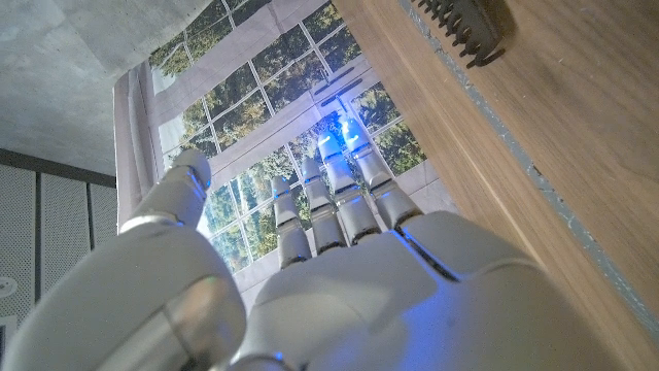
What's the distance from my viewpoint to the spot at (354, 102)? about 594 millimetres
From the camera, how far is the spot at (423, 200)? about 496 millimetres
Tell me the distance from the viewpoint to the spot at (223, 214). about 622 millimetres
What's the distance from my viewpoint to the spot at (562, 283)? about 269 millimetres
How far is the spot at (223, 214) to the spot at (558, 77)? about 647 millimetres
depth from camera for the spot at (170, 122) about 782 millimetres
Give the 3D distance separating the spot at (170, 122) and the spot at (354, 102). about 630 millimetres
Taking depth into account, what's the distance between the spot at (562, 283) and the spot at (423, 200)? about 250 millimetres
